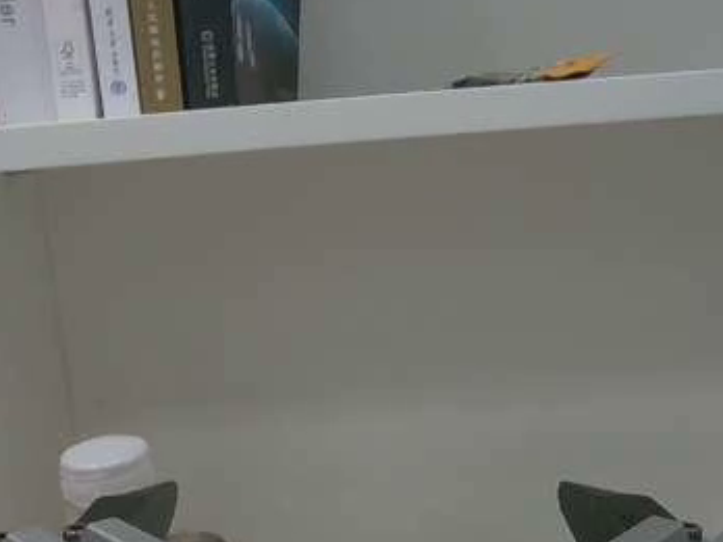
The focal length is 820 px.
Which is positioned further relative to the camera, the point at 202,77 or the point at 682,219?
the point at 682,219

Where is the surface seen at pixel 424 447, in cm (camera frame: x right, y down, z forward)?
(4.7, 13.2, 60.7)

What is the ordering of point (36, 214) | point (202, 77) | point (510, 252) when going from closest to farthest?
point (202, 77), point (36, 214), point (510, 252)

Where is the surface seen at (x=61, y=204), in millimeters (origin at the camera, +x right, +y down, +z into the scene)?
(-210, -46, 567)

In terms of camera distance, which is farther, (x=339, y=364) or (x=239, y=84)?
(x=339, y=364)

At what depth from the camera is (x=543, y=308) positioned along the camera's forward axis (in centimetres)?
59.7

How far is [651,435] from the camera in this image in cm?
61.5

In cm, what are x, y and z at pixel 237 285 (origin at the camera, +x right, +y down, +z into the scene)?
(-8.9, 1.1, 58.3)

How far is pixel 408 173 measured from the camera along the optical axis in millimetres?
579

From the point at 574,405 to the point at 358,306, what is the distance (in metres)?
0.177

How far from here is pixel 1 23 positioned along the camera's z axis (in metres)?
0.375

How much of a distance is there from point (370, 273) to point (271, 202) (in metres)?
0.086

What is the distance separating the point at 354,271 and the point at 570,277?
15.5cm

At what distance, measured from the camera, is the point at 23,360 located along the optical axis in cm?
50.0

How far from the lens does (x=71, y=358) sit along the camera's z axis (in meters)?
0.582

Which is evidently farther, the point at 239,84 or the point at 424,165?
the point at 424,165

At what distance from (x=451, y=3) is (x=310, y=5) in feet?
0.312

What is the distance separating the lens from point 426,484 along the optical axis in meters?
0.612

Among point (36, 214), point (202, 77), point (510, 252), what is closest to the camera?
point (202, 77)

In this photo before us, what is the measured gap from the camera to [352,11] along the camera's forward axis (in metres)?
0.560

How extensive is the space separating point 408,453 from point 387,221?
17.4cm

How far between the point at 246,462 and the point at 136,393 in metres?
0.096

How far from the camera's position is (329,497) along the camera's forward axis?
0.609 meters
